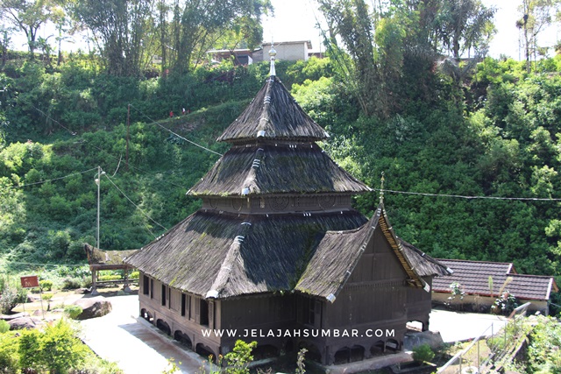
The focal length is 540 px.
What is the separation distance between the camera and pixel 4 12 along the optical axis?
47.5 m

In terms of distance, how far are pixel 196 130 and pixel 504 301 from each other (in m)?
26.1

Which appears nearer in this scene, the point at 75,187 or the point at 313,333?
the point at 313,333

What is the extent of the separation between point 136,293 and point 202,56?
29575 millimetres

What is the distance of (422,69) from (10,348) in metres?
27.5

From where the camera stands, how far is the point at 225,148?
37.4 metres

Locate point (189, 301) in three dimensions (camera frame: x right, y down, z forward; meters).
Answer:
(-2.62, 3.31, 15.62)

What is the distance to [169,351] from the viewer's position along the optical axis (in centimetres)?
1590

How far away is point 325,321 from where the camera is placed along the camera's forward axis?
46.0 ft

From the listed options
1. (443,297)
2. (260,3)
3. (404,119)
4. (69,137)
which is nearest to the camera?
(443,297)

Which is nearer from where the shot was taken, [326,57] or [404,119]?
[404,119]

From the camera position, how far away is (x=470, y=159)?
2800 centimetres

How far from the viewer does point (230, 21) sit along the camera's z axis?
4506 centimetres

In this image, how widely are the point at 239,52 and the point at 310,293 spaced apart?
45.5m

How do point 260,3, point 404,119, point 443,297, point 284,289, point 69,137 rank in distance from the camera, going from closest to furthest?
point 284,289 < point 443,297 < point 404,119 < point 69,137 < point 260,3

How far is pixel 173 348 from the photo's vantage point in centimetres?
1620

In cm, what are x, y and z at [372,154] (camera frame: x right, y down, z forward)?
(512, -181, 3030)

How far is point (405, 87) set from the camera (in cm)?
3322

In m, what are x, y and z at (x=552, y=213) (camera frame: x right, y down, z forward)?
(12.04, 1.16, 23.97)

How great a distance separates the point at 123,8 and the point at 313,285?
35.7 metres

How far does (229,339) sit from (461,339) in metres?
7.67

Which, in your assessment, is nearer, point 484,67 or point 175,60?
point 484,67

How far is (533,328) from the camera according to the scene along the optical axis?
1639 centimetres
